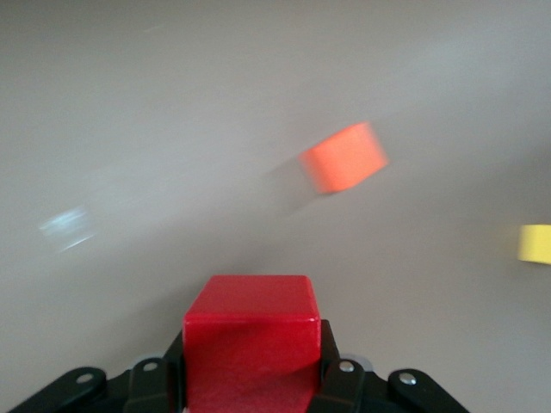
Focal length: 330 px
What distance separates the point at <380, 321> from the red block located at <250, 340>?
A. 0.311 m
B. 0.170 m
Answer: A.
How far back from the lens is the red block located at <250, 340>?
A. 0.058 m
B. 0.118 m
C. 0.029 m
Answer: B.
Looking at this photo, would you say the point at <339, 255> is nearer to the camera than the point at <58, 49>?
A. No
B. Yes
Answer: A.
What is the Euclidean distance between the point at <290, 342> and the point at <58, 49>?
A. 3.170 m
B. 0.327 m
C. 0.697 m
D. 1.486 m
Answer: B.
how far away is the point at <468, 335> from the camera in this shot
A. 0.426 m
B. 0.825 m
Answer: A.
